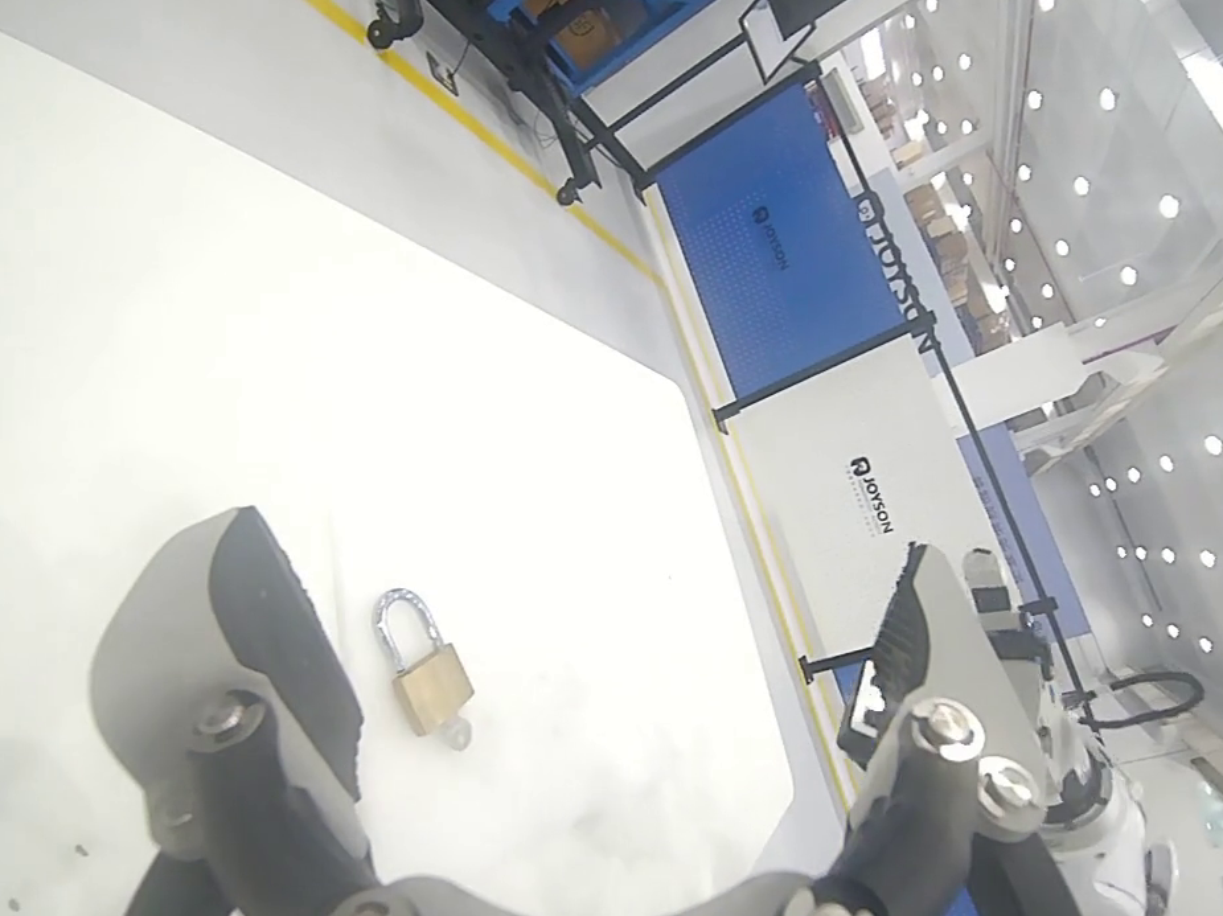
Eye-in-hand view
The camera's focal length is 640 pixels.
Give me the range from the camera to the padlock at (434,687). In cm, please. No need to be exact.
35 cm
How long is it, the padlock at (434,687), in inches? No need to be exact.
4 in
